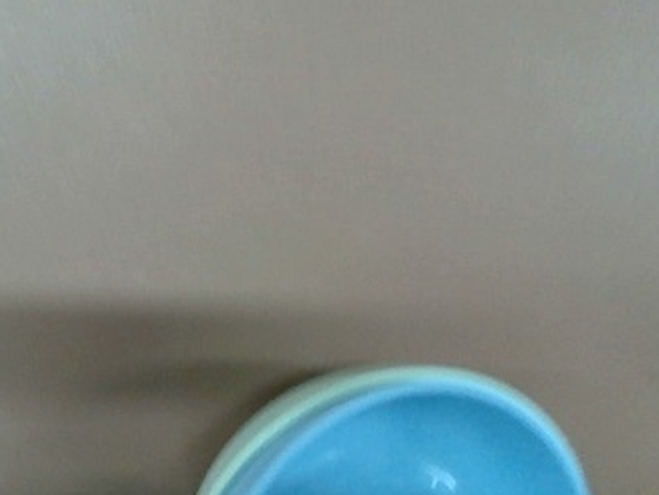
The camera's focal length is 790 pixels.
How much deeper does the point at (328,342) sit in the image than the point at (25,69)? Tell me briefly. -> About 4.2 cm further away.
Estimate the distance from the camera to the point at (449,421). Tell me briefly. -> About 24.8 cm from the camera.
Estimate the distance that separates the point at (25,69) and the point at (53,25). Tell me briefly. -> About 1.5 cm.
